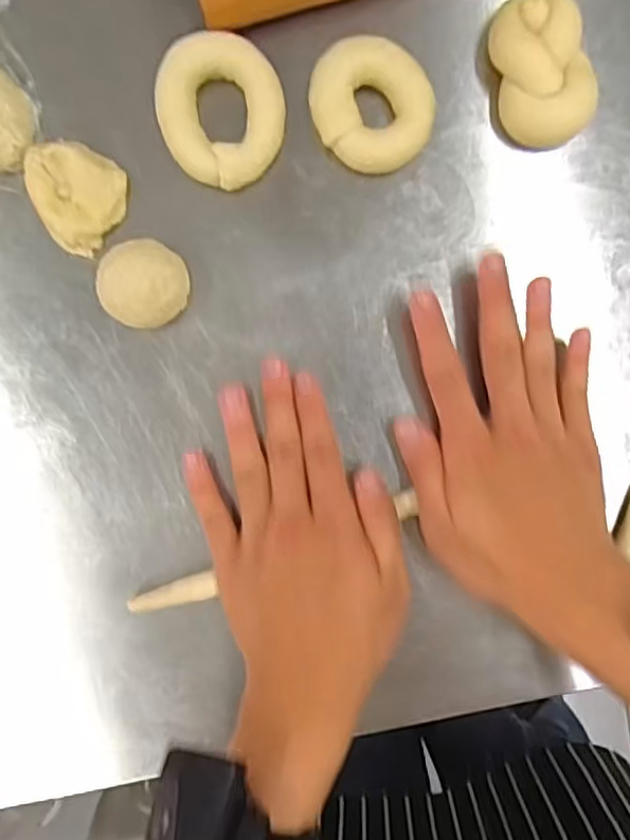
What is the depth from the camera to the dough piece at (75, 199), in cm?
35.6
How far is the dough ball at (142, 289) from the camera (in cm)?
35.6
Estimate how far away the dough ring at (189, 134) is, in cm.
35.7
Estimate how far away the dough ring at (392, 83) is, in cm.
36.2
